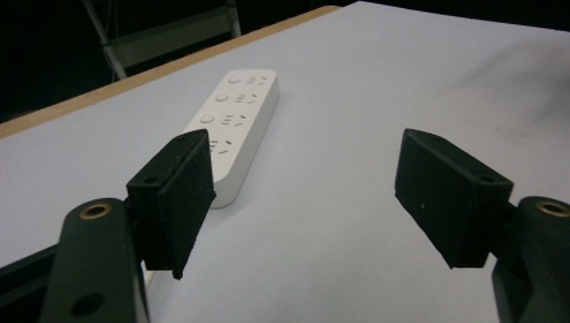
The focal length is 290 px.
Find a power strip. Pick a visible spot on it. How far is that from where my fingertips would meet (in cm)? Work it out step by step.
Where the fingertips would meet: at (311, 166), depth ≈ 11.2 cm
Power strip: at (234, 121), depth ≈ 29.8 cm
Forward = object depth − fingertip depth = 29.8 − 11.2 = 18.6 cm
Right of the fingertips ≈ -6.2 cm
Down from the fingertips ≈ -4.3 cm
Straight-line distance = √(forward² + right² + down²) = √(18.6² + (-6.2)² + (-4.3)²) = 20.1 cm
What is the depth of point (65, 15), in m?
1.433
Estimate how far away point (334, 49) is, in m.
0.502
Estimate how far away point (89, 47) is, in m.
1.553
